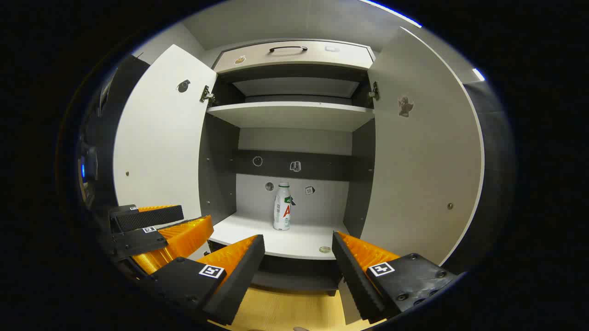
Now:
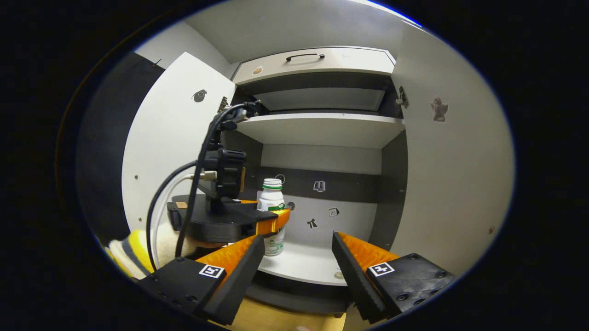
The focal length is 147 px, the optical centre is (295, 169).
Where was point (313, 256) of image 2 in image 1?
[297, 233]
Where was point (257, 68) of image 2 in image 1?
[240, 58]
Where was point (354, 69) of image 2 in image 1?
[333, 62]
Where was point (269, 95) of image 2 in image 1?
[248, 82]
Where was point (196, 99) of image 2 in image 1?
[180, 89]
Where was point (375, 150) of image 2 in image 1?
[346, 133]
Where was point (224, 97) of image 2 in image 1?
[206, 86]
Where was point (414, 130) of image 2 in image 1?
[383, 121]
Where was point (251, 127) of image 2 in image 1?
[230, 113]
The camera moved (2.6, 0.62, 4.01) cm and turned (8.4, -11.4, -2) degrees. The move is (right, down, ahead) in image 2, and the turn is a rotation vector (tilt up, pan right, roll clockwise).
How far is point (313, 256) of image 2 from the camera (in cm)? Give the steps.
In image 1: (297, 233)
Lens distortion: too large to triangulate
Depth ≈ 40.7 cm
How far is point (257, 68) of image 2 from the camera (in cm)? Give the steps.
In image 1: (240, 58)
Lens distortion: too large to triangulate
Depth ≈ 35.8 cm
